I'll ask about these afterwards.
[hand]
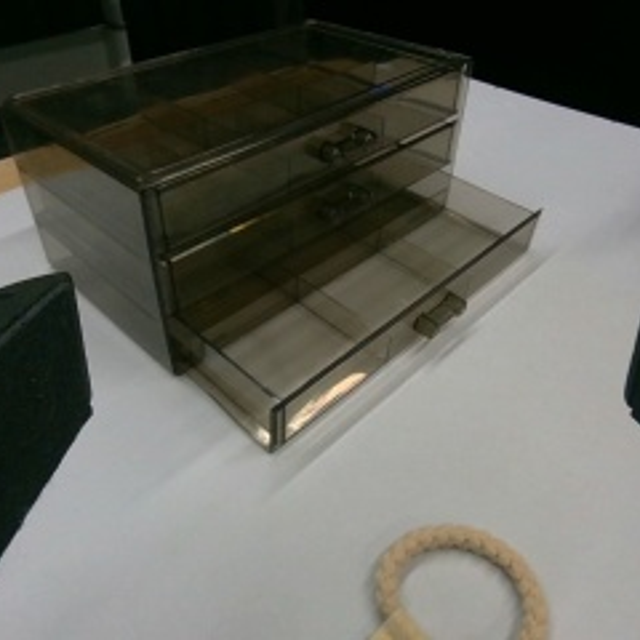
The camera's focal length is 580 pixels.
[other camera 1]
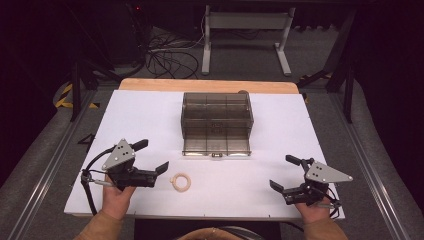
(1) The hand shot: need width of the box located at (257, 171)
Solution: ~24.8 cm
